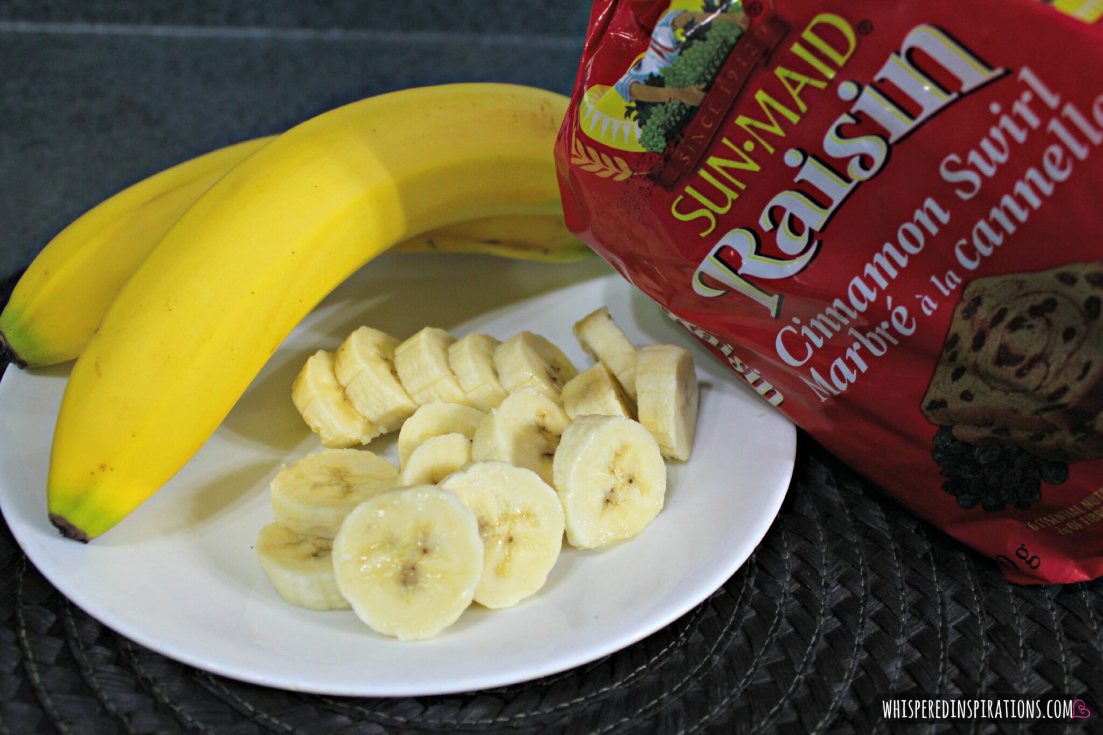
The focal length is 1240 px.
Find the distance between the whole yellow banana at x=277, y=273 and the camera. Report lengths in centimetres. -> 29.8 centimetres
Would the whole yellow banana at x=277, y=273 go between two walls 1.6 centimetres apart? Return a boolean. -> False
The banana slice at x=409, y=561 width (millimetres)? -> 32 millimetres
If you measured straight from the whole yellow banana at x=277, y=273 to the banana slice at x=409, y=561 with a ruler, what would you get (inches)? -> 3.2 inches
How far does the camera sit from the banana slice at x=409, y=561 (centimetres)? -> 26.2 centimetres
